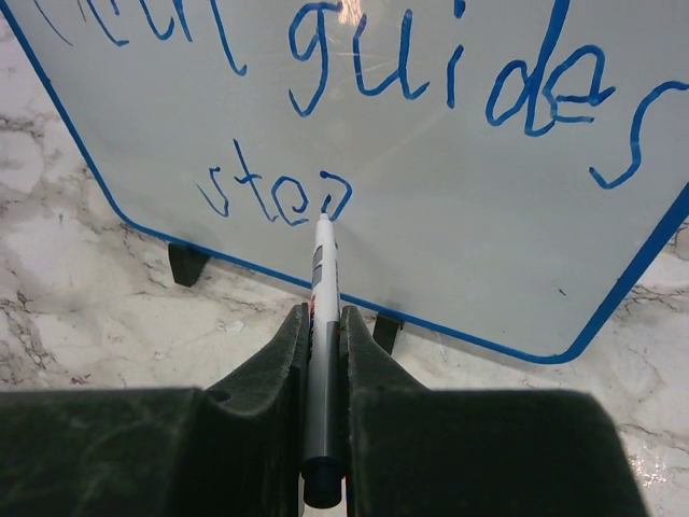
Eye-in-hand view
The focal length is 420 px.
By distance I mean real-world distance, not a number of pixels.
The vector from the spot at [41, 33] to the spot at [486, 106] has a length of 207 mm.
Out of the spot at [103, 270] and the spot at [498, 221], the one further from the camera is the spot at [103, 270].
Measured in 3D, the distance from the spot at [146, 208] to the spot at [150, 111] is 82 mm.
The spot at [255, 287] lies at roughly 285 mm from the camera.
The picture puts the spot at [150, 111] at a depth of 205 mm.
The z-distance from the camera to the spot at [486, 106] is 139 mm.
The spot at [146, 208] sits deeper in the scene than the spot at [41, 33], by 72 mm.
